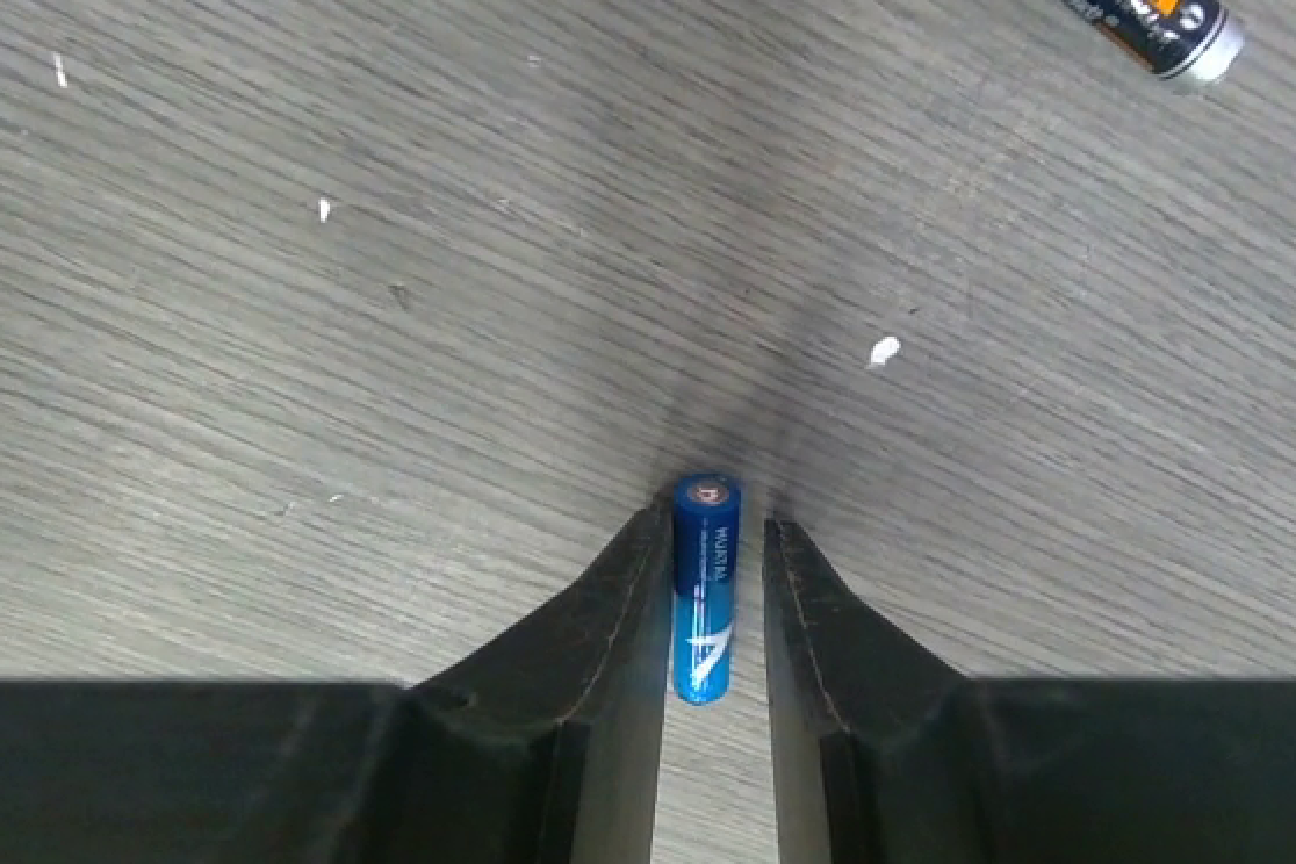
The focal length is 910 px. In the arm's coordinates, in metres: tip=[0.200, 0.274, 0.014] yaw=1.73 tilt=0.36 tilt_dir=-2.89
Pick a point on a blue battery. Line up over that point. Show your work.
Blue battery: pixel (707, 502)
Where the gripper would land: (715, 531)
Gap right in the image ≈ -0.001 m
Gap up in the image ≈ 0.010 m
Image right, in the arm's axes = (cos(yaw), sin(yaw)) = (cos(1.73), sin(1.73)) = (-0.159, 0.987)
Image up, in the arm's axes = (-sin(yaw), cos(yaw)) = (-0.987, -0.159)
Move = gap right × image right + gap up × image up = -0.001 × (-0.159, 0.987) + 0.010 × (-0.987, -0.159) = (-0.010, -0.003) m
New position = tip + move = (0.200, 0.274) + (-0.010, -0.003) = (0.190, 0.271) m
Distance to move = √((-0.010)² + (-0.003)²) = 0.010 m
Lined up before the move (within 0.02 m)? 0.010 < 0.02, so yes
